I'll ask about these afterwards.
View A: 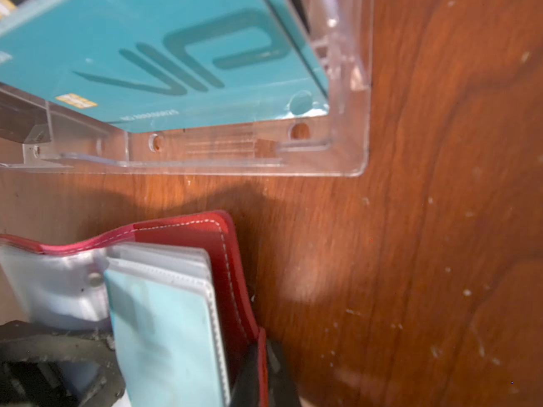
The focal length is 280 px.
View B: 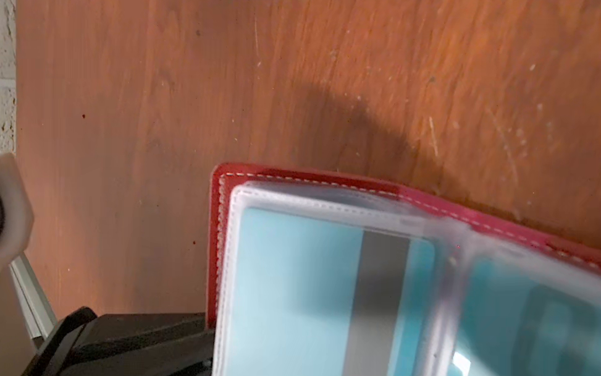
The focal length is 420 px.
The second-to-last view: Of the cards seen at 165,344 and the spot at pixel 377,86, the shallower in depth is the spot at pixel 377,86.
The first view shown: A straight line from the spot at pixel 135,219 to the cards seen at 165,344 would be 5 centimeters long.
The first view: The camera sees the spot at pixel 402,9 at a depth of 7 centimeters.
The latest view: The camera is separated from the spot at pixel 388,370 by 11 centimeters.
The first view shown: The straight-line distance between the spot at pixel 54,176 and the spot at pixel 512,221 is 20 centimeters.
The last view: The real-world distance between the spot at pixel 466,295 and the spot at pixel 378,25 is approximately 8 centimeters.
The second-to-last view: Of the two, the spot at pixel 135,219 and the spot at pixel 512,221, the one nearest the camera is the spot at pixel 512,221.
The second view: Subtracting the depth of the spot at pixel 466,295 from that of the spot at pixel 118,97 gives 17 centimeters.
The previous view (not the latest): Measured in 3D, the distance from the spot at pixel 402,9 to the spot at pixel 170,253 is 9 centimeters.
